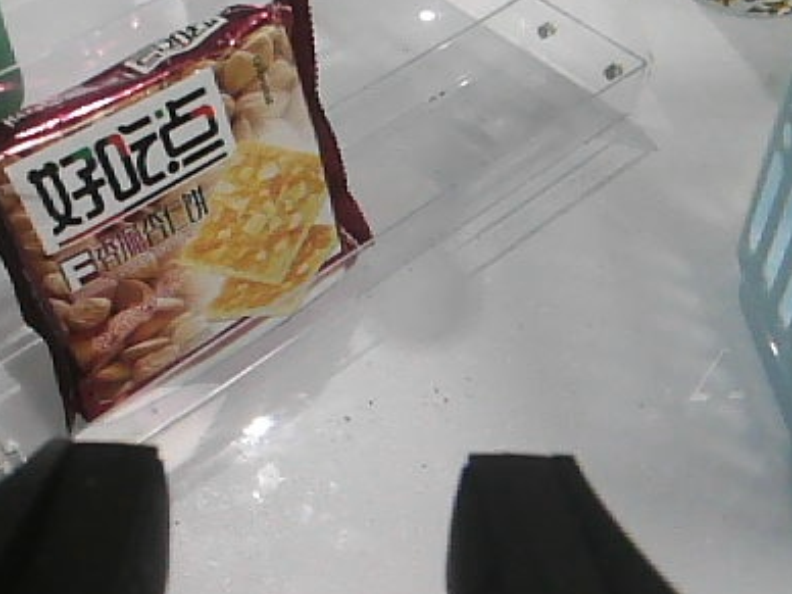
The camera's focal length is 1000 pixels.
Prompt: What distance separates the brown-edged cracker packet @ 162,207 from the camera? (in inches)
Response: 14.1

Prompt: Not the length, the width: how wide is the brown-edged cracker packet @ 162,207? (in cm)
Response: 13.6

